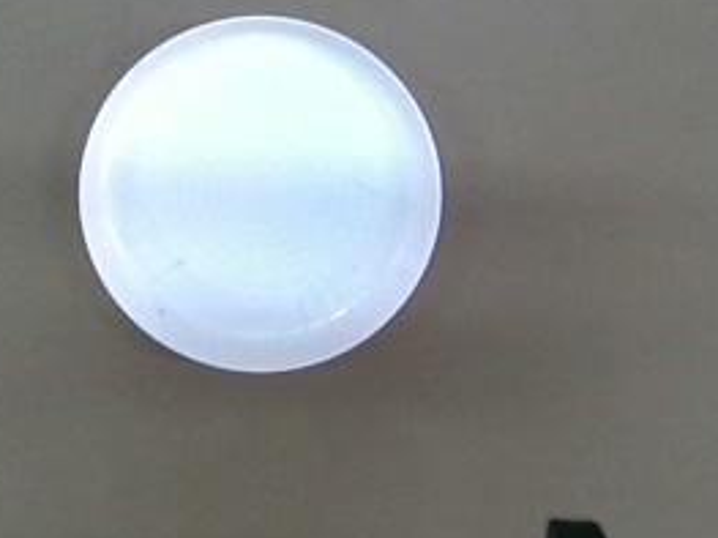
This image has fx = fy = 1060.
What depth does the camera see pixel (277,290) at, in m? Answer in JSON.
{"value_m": 0.572}

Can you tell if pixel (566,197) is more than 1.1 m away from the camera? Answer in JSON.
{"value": false}

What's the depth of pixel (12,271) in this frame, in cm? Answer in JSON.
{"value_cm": 55.8}

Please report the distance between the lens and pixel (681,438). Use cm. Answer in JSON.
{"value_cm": 61.2}

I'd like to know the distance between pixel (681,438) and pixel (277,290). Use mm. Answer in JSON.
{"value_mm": 243}

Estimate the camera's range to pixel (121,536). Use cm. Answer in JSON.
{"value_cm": 60.1}

